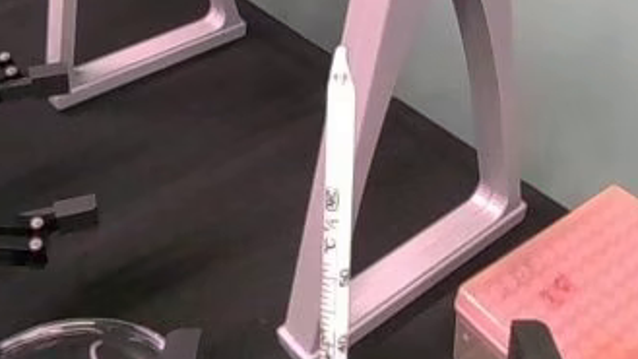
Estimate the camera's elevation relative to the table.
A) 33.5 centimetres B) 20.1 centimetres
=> A) 33.5 centimetres
